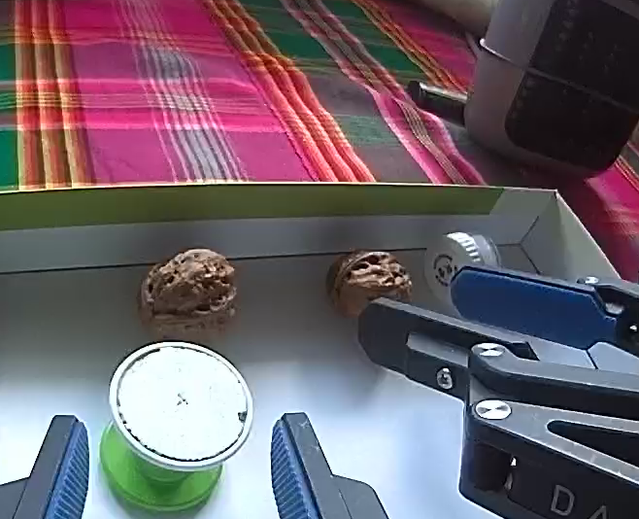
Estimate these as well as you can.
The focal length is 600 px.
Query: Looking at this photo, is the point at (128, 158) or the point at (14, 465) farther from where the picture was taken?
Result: The point at (128, 158).
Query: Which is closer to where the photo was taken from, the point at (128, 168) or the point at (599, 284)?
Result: The point at (599, 284).
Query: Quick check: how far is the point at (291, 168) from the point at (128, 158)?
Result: 7.4cm.
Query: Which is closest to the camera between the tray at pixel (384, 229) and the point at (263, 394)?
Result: The point at (263, 394).
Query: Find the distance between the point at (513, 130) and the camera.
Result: 32.5cm.
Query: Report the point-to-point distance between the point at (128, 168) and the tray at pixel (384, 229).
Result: 10.5cm.
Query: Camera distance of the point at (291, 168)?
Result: 26.8cm.
